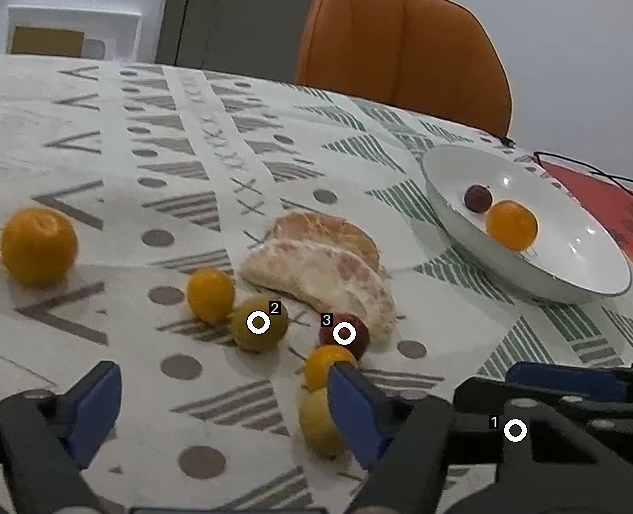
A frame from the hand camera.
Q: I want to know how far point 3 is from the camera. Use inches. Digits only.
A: 9.6
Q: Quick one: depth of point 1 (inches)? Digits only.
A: 3.4
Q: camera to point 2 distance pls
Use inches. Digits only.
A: 9.1
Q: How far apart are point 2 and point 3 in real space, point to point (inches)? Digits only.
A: 1.7
